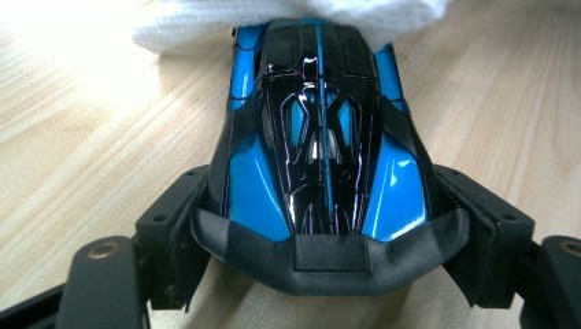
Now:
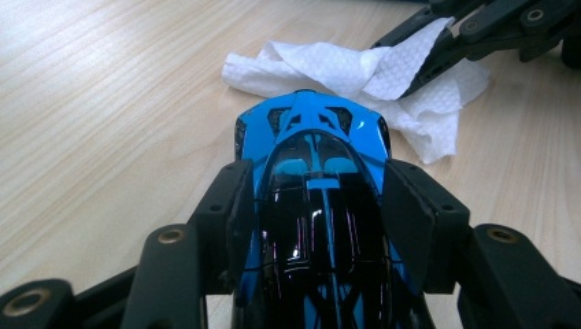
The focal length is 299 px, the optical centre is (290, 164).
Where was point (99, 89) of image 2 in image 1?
out of view
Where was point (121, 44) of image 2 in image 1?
out of view
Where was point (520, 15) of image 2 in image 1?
out of view
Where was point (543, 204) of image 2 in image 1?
[546, 85]
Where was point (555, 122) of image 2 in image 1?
[567, 20]
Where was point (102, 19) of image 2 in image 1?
out of view
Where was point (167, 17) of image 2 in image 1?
out of view
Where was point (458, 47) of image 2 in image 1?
out of view
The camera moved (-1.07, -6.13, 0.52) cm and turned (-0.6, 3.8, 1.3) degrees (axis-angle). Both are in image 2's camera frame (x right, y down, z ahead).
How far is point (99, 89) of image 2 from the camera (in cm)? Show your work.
Match in image 1: out of view, so can't triangulate
Estimated depth ~ 16.3 cm
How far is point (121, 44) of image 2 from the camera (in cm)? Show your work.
Match in image 1: out of view, so can't triangulate
Estimated depth ~ 18.2 cm
